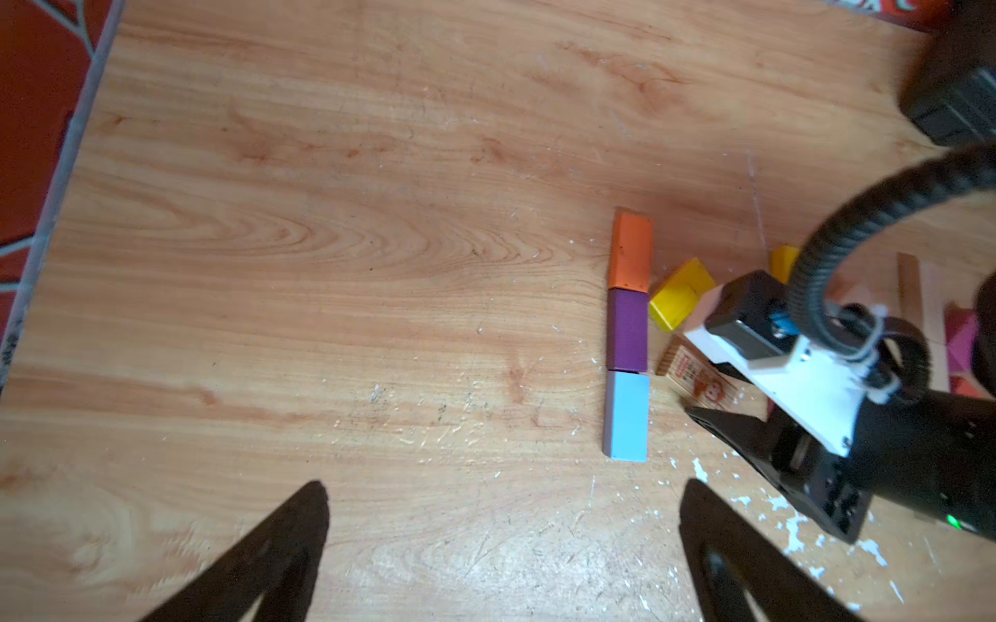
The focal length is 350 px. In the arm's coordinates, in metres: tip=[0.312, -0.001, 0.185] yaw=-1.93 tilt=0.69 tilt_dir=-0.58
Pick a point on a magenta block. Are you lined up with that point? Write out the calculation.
Magenta block: at (627, 303)
Going straight down, the gripper lands at: (464, 422)
Error right in the image ≈ 0.128 m
Error up in the image ≈ 0.084 m
Image right, in the arm's axes = (cos(yaw), sin(yaw)) = (cos(-1.93), sin(-1.93)) = (-0.352, -0.936)
Image up, in the arm's axes = (-sin(yaw), cos(yaw)) = (0.936, -0.352)
Move = error right × image right + error up × image up = 0.128 × (-0.352, -0.936) + 0.084 × (0.936, -0.352) = (0.034, -0.149) m
Target = tip + move = (0.312, -0.001) + (0.034, -0.149) = (0.346, -0.150) m
Distance to move = √(0.034² + (-0.149)²) = 0.153 m
Lined up (within 0.02 m)? 0.153 ≥ 0.02, so no
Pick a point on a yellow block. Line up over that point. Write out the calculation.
Yellow block: at (676, 299)
Going straight down, the gripper lands at: (464, 422)
Error right in the image ≈ 0.172 m
Error up in the image ≈ 0.089 m
Image right, in the arm's axes = (cos(yaw), sin(yaw)) = (cos(-1.93), sin(-1.93)) = (-0.352, -0.936)
Image up, in the arm's axes = (-sin(yaw), cos(yaw)) = (0.936, -0.352)
Move = error right × image right + error up × image up = 0.172 × (-0.352, -0.936) + 0.089 × (0.936, -0.352) = (0.023, -0.192) m
Target = tip + move = (0.312, -0.001) + (0.023, -0.192) = (0.335, -0.193) m
Distance to move = √(0.023² + (-0.192)²) = 0.193 m
Lined up to begin with (within 0.02 m)? 0.193 ≥ 0.02, so no
